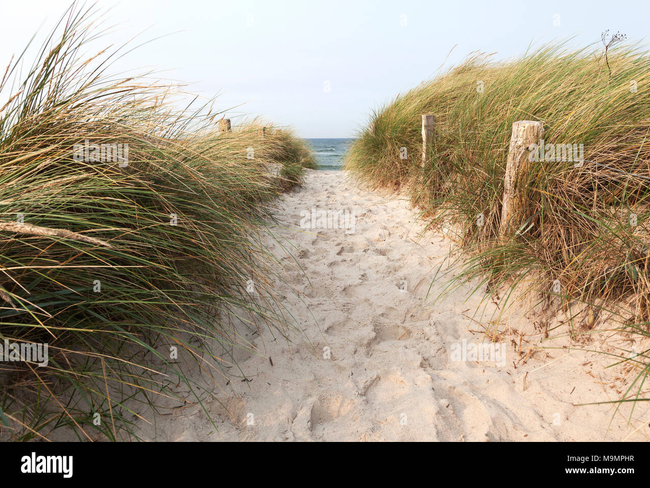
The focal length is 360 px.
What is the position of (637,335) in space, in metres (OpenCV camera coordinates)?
(1.79, 0.52, 2.04)

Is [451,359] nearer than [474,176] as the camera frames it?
Yes

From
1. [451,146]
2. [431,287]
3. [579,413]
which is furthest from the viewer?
[451,146]

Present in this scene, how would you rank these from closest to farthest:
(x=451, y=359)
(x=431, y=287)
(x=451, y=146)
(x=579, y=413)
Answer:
(x=579, y=413) < (x=451, y=359) < (x=431, y=287) < (x=451, y=146)

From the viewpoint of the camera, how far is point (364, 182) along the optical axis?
6729mm

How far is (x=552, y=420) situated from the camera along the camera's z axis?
6.04 ft

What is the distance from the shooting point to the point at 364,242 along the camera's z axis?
4.03 meters

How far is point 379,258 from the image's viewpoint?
144 inches

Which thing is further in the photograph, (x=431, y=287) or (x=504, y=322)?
(x=431, y=287)

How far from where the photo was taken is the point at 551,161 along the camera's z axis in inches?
102

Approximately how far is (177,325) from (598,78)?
409 cm

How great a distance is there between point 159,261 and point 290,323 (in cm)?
103

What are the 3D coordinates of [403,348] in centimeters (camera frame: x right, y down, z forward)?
(53, 71, 243)

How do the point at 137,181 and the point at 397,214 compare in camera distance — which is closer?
the point at 137,181

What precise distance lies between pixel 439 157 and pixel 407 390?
3010mm

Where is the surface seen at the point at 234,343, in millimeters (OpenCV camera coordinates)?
(-579, 634, 2291)

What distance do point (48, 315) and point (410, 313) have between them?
2.24 meters

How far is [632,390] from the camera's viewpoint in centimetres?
185

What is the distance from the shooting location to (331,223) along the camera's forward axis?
4843 millimetres

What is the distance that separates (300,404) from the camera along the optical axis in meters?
1.96

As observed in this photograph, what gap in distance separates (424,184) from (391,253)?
1.22 m

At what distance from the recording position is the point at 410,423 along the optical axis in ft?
6.02

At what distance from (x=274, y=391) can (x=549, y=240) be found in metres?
2.12
